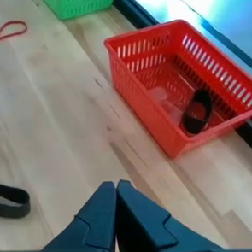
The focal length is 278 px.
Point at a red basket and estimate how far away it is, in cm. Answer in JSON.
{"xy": [155, 54], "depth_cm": 34.7}
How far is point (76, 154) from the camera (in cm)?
28.7
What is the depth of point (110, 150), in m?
0.291
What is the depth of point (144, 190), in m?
0.267
